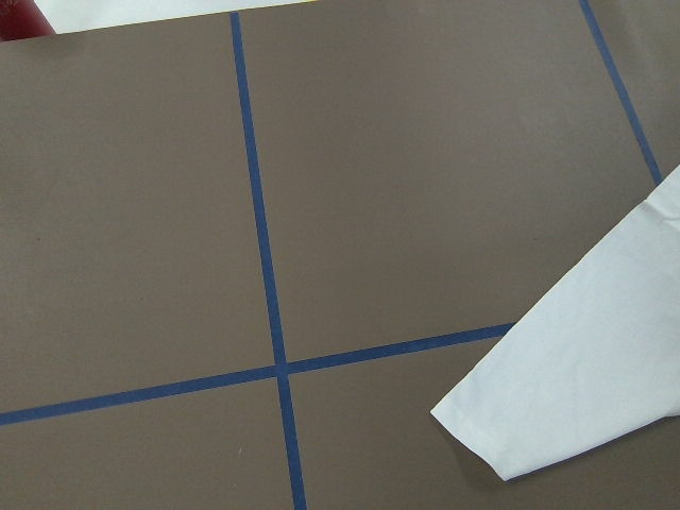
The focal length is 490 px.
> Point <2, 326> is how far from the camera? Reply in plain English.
Point <2, 326> lies at roughly 44.0 centimetres from the camera.
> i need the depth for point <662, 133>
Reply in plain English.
Seen from the camera, point <662, 133> lies at a depth of 51.5 centimetres.
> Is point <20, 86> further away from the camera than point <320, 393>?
Yes
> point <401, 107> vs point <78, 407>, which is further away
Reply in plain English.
Checking point <401, 107> against point <78, 407>, the farther from the camera turns out to be point <401, 107>.
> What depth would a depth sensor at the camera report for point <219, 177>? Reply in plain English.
The estimated depth of point <219, 177> from the camera is 49.0 centimetres.
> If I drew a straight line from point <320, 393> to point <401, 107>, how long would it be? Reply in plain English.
A straight line from point <320, 393> to point <401, 107> would be 30.1 centimetres long.
